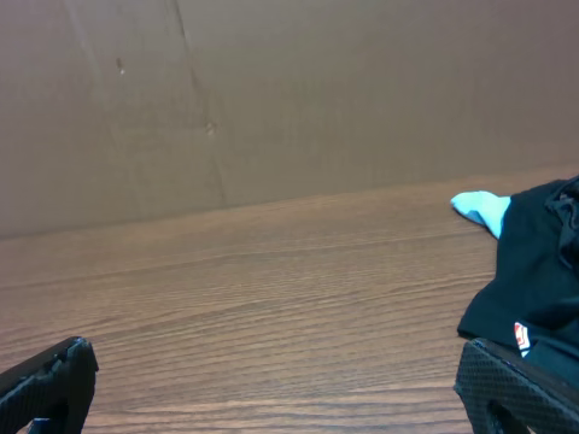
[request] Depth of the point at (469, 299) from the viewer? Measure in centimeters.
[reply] It's 37.0 centimeters away.
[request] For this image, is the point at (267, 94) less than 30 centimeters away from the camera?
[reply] no
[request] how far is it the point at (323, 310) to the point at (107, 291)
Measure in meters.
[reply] 0.269 meters or so.
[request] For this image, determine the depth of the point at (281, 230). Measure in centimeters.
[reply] About 54.5 centimeters.
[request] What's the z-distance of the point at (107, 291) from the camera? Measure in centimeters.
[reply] That's 47.1 centimeters.
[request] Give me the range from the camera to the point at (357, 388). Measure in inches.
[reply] 11.8 inches, roughly.
